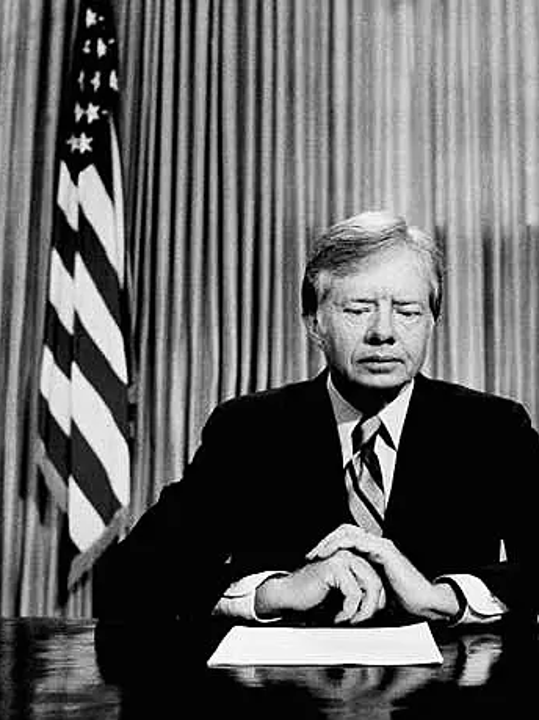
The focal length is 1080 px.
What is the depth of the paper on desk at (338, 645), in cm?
111.3
